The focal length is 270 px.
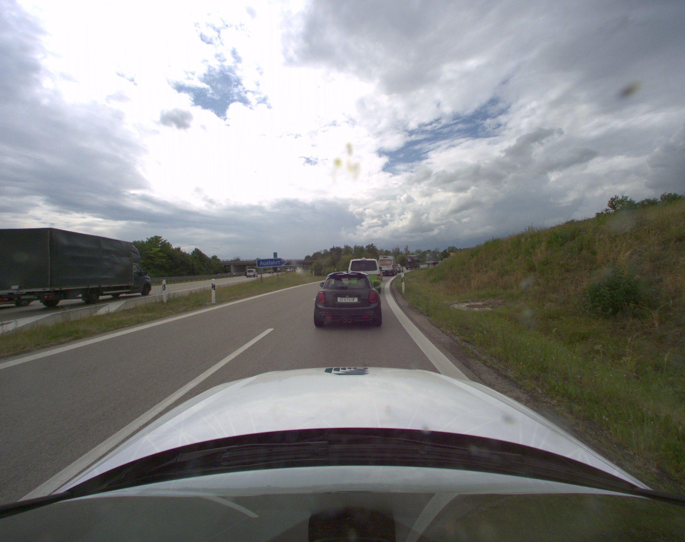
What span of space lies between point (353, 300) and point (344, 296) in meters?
0.25

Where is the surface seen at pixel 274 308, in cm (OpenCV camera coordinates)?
(-256, 140, 1001)

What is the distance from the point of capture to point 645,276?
21.6 feet

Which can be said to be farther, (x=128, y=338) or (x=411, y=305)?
(x=411, y=305)

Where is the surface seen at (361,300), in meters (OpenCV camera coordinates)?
(0.46, 0.71, 6.49)

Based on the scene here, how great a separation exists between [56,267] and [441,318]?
49.5 ft

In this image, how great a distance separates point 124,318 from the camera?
7.93 metres

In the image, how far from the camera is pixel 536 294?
9.00 m

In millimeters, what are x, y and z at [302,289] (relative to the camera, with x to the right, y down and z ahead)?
(-2762, 1244, 18099)

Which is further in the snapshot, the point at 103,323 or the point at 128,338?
the point at 103,323

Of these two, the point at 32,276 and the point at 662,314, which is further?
the point at 32,276

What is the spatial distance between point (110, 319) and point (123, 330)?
6.33 ft

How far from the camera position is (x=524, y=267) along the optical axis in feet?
37.5

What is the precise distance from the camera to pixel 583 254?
915 centimetres

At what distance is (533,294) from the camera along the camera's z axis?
914 cm

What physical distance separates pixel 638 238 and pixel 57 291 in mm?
21312

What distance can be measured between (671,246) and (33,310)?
896 inches

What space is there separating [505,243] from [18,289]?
2346cm

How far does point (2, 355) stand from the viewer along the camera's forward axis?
4.80m

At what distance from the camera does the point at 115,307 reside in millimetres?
11354

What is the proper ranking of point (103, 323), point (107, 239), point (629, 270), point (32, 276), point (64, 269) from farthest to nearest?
point (107, 239) > point (64, 269) > point (32, 276) > point (103, 323) > point (629, 270)

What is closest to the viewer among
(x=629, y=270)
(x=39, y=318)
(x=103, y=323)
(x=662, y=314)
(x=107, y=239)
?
(x=662, y=314)

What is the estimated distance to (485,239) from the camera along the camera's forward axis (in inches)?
936
